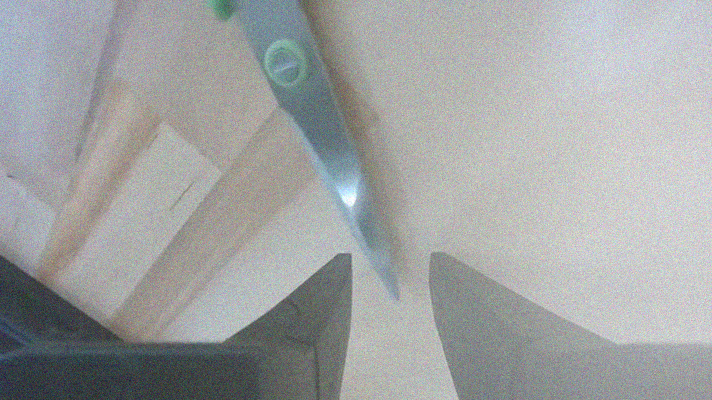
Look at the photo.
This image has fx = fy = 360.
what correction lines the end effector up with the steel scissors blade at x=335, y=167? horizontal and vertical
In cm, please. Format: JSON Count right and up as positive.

{"right_cm": -1.6, "up_cm": 3.2}

